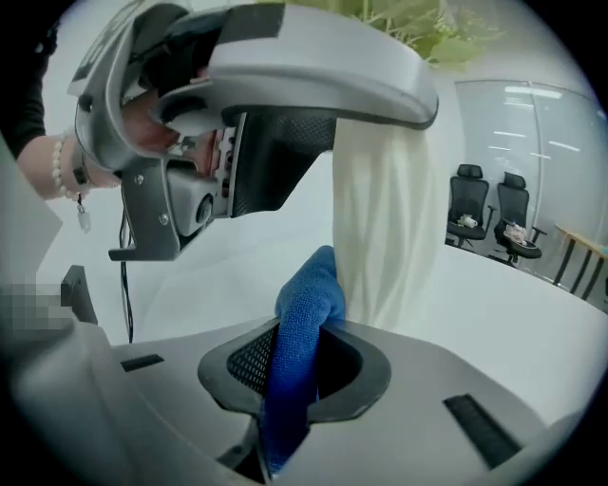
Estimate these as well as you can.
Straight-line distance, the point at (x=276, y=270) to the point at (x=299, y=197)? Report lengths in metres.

Approximately 0.240m

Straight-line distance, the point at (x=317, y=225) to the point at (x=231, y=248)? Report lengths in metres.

Approximately 0.288m

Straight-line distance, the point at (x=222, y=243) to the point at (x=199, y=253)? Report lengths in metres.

Approximately 0.068m

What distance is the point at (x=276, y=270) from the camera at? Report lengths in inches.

Approximately 17.9in

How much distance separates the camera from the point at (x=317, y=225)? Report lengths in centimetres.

Approximately 49.6cm

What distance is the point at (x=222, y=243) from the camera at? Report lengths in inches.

Approximately 13.8in

